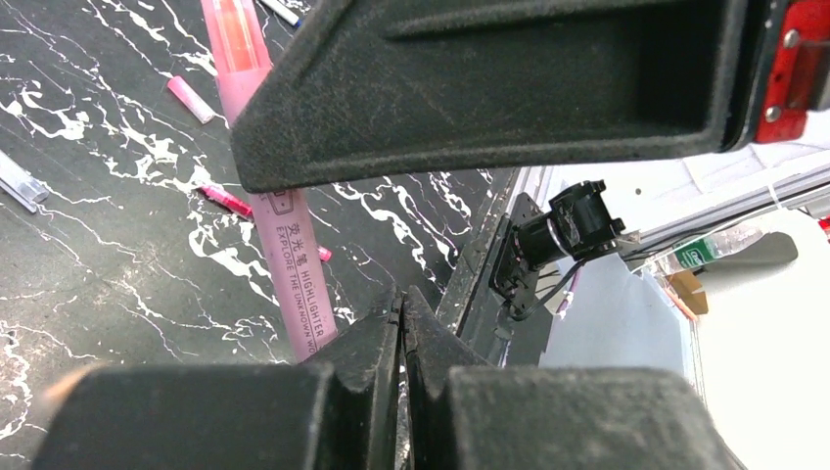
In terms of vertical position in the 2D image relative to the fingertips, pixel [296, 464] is further down.
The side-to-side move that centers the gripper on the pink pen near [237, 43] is 2.8 cm left.
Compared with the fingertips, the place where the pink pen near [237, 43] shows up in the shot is higher.
